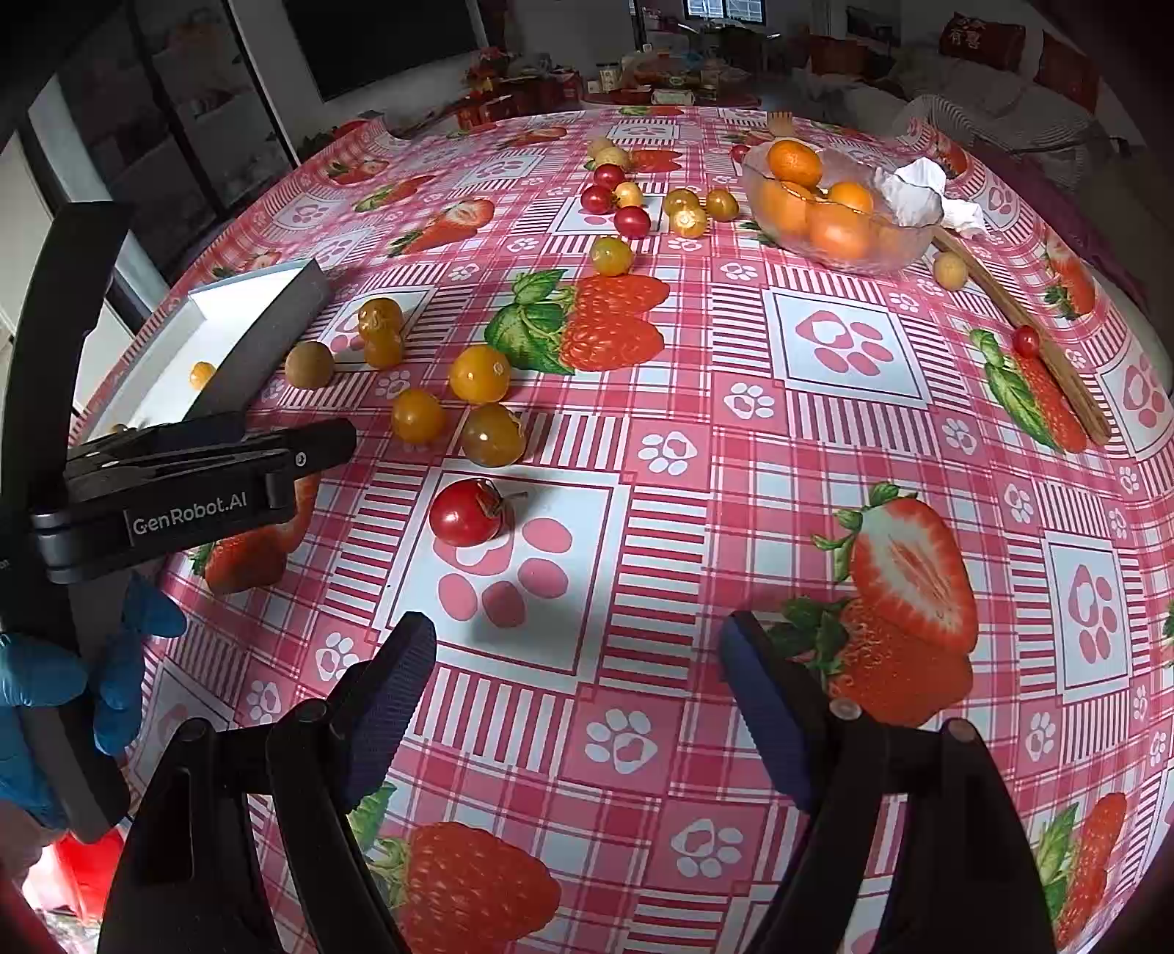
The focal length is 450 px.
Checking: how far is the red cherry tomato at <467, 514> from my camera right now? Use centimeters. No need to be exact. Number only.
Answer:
13
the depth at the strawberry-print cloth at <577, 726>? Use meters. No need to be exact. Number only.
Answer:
0.11
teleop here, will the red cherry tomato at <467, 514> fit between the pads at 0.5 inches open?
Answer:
no
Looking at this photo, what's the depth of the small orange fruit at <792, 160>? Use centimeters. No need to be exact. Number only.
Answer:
19
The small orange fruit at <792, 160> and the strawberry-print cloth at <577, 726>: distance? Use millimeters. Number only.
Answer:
305
